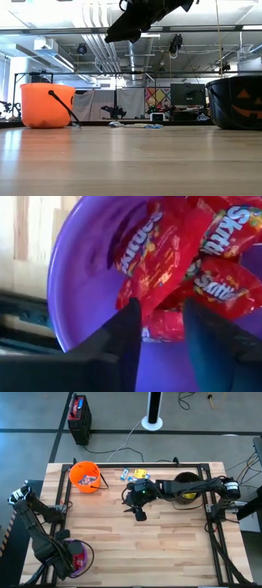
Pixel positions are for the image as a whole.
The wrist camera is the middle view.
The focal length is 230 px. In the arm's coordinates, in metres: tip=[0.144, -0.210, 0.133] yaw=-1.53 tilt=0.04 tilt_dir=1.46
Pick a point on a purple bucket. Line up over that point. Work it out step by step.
Purple bucket: pixel (84, 245)
Where the gripper would land: (161, 292)
Gap right in the image: about -0.043 m
Gap up in the image: about 0.024 m
Image right, in the arm's axes = (cos(yaw), sin(yaw)) = (cos(-1.53), sin(-1.53)) = (0.041, -0.999)
Image up, in the arm's axes = (-sin(yaw), cos(yaw)) = (0.999, 0.041)
Move = gap right * image right + gap up * image up = -0.043 * (0.041, -0.999) + 0.024 * (0.999, 0.041) = (0.022, 0.044) m
Goal = tip + move = (0.144, -0.210) + (0.022, 0.044) = (0.166, -0.166) m
Distance to move = sqrt(0.022^2 + 0.044^2) = 0.049 m
Lined up before moving (within 0.02 m)? 0.049 >= 0.02, so no
